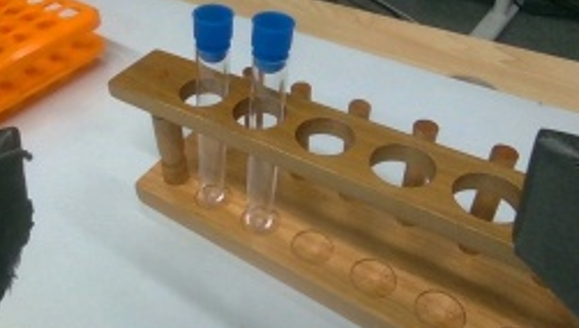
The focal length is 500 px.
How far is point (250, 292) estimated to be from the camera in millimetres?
246

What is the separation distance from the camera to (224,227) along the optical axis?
0.255 metres

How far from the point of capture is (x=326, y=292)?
0.234 meters

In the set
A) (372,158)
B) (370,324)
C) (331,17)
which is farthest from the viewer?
(331,17)

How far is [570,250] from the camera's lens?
83 millimetres

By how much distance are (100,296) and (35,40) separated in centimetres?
19.4

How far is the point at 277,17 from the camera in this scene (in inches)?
7.36

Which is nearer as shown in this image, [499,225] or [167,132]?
[499,225]

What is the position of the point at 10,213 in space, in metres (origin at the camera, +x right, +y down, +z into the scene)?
(-0.044, 0.008, 0.075)

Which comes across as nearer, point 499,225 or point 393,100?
point 499,225

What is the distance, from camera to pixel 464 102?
352 millimetres

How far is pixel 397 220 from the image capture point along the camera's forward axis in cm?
26.0

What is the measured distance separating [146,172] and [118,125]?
53 mm

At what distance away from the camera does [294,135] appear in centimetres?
19.9

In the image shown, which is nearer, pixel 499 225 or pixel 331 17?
pixel 499 225

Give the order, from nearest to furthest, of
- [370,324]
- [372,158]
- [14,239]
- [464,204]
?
[14,239], [372,158], [370,324], [464,204]

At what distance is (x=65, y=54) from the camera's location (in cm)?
36.3

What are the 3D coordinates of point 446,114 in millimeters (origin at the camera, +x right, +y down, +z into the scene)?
(101, -33, 343)

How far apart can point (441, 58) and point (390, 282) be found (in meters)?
0.251

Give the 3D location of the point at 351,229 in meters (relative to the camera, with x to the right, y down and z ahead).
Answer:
(0.029, 0.032, 0.256)

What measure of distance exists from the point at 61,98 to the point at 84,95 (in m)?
0.018

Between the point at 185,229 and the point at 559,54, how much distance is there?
1.550 m

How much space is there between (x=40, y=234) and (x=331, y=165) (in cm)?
17.7
